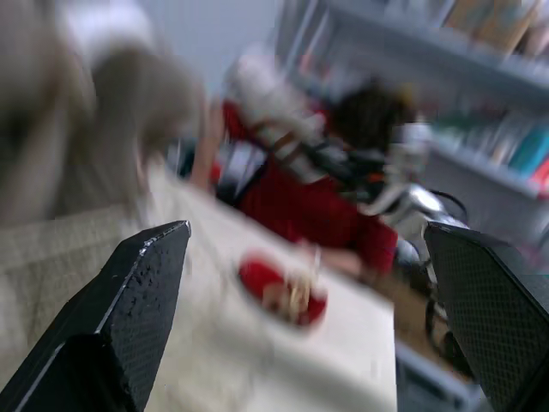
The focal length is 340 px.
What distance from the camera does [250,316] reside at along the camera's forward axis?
0.493 meters

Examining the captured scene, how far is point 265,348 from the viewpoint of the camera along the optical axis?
448mm

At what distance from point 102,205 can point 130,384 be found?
0.179 meters

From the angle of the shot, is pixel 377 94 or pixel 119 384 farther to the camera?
pixel 377 94

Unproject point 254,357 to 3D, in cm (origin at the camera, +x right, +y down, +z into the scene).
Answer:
(-2.7, 19.1, 42.5)

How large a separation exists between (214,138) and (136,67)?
839 millimetres

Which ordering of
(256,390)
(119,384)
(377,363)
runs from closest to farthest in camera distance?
1. (119,384)
2. (256,390)
3. (377,363)

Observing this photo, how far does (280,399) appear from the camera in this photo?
38.5 centimetres

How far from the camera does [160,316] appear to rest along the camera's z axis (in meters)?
0.080

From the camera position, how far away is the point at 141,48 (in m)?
0.199

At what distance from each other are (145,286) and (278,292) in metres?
0.467

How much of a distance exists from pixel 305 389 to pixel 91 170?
0.360 meters

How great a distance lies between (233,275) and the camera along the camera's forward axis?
567 mm

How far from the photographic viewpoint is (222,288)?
522 millimetres

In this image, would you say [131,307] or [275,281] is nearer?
[131,307]

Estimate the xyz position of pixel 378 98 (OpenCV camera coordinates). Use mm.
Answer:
(255, -268, 837)

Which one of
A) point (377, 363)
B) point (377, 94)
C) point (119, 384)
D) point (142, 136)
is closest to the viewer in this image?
point (119, 384)

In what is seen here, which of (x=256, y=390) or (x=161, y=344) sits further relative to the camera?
(x=256, y=390)

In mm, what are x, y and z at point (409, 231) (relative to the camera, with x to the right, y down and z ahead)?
(155, 29, 391)

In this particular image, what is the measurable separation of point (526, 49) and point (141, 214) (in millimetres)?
1392

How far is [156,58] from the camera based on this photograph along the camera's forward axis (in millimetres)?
201

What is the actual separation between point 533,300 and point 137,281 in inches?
2.97

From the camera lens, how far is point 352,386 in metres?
0.459
